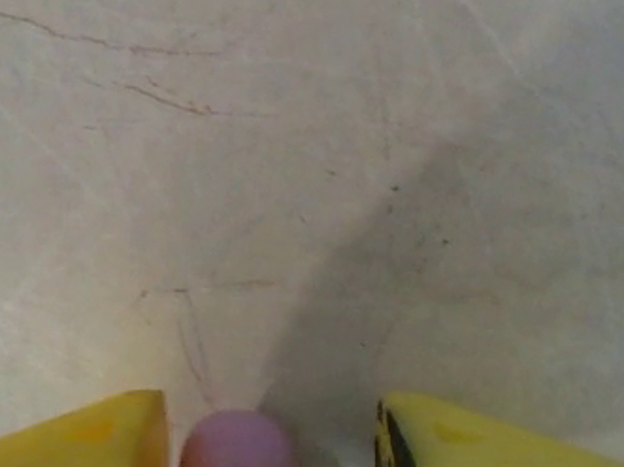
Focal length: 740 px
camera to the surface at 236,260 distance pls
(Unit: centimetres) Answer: Around 9.4cm.
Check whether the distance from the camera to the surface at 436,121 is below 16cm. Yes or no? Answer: Yes.
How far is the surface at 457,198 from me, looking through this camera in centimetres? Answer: The surface at 457,198 sits about 8.9cm away.
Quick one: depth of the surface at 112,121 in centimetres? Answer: It's roughly 9.0cm from the lens.
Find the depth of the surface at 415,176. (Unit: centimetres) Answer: The surface at 415,176 sits about 8.9cm away.
